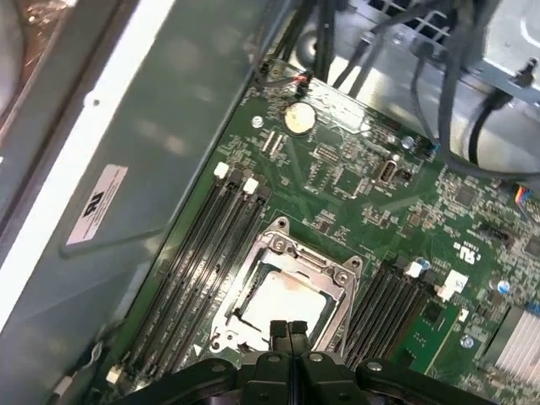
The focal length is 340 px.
Give me the range from the camera to the cpu cover near (342, 284).
218 millimeters.
Give me the depth of the grey case wall near (158, 159).
147 millimeters.
nearer the camera? the green board near (354, 169) or the surface at (52, 311)
The surface at (52, 311).
i need the depth for the surface at (72, 372)
187 millimeters.
Verify: the surface at (485, 58) has smaller depth from the camera than the surface at (500, 303).
Yes.
